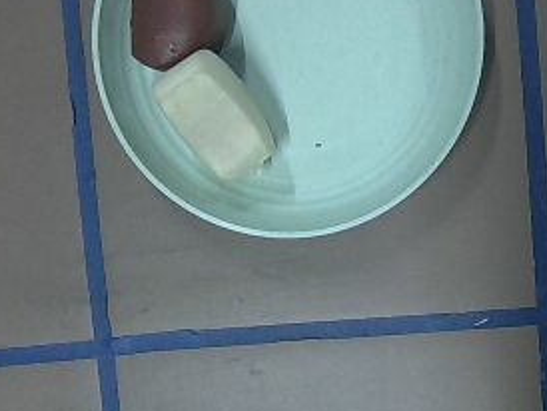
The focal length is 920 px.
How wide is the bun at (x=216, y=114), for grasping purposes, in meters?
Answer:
Approx. 0.040 m
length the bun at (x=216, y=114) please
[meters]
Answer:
Approx. 0.064 m
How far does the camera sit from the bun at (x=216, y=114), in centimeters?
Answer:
Approx. 45.2 cm
